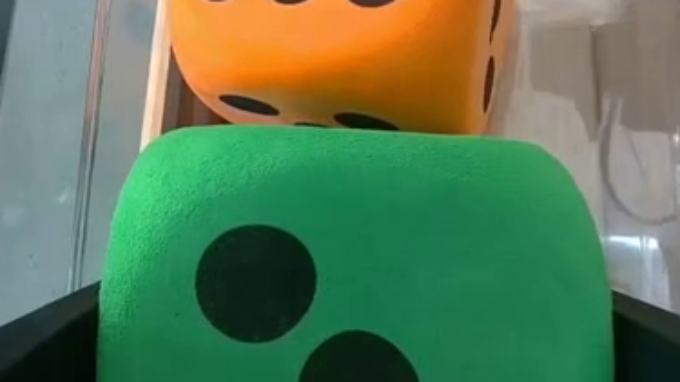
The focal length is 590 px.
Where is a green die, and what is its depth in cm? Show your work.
Location: (350, 353)
Edge pixels: (102, 321), (608, 321)
Apparent span = 608 - 102 = 506 px
Actual span ≈ 7.4 cm
Distance = focal length * actual span / apparent span = 590 * 7.4 / 506 = 8.6 cm
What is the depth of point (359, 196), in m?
0.086
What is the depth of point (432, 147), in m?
0.089
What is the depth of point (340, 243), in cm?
8.6
